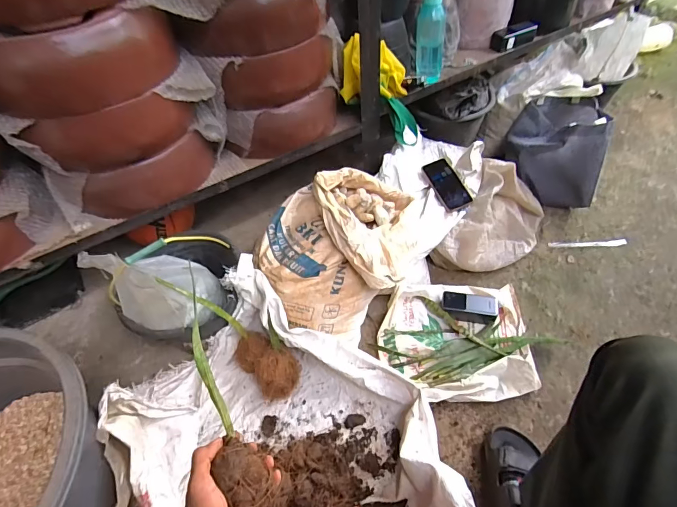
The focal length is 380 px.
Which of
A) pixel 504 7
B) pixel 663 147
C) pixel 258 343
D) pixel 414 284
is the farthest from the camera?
pixel 663 147

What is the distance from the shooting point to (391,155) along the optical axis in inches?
40.68

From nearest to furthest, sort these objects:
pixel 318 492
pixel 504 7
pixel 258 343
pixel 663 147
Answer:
pixel 318 492 → pixel 258 343 → pixel 504 7 → pixel 663 147

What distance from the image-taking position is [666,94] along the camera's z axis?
131.9 centimetres

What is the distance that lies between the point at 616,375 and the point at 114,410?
0.828 metres

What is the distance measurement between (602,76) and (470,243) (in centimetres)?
75.3

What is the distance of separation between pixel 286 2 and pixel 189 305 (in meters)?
0.620

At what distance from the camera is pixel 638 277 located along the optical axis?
0.964m

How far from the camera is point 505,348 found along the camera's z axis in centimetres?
88.3

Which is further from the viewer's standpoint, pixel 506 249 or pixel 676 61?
pixel 676 61

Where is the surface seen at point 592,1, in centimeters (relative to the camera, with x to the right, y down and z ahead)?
(75.4, -74.7, 112.4)

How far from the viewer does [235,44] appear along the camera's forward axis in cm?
75.6

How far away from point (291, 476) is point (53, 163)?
72.7 centimetres

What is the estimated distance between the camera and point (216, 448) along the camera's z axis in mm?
417

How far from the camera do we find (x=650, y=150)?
1203 mm

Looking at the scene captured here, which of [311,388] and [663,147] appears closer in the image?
[311,388]

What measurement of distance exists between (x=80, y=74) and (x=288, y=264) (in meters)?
0.489

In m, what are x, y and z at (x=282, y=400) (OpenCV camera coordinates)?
(-0.126, 0.329, 0.856)

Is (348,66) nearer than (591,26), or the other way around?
(348,66)

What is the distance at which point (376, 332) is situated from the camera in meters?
0.932

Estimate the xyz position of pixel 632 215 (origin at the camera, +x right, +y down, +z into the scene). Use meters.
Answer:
(0.832, -0.109, 1.079)

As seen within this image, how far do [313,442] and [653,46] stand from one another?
6.143 ft

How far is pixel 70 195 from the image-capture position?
2.570ft
